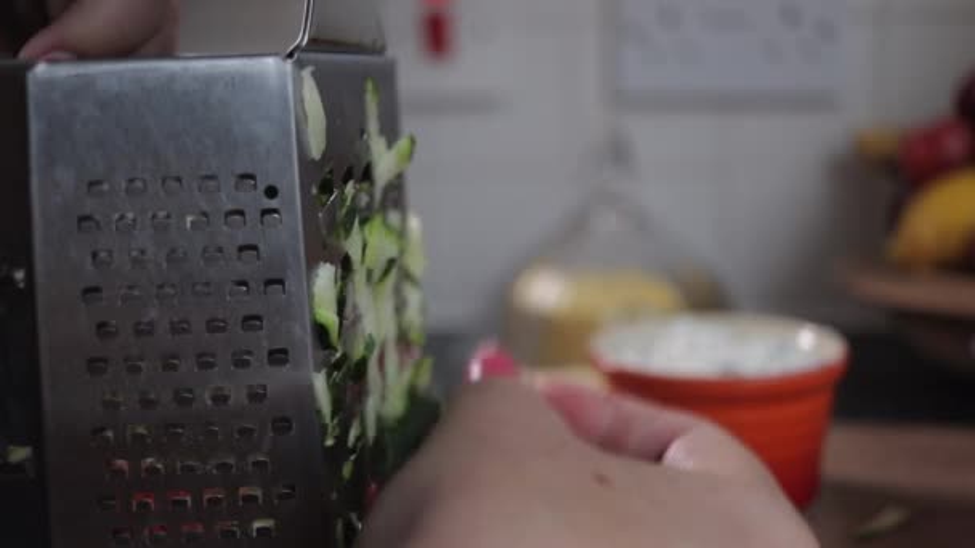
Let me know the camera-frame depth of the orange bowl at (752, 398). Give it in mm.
673 mm.

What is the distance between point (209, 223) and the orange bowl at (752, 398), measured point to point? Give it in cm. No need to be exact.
28 cm.

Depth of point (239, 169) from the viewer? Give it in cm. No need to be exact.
47 cm.

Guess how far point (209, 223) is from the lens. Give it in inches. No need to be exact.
19 in.

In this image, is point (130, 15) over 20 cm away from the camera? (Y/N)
Y.

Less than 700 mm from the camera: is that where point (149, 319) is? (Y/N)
Y.

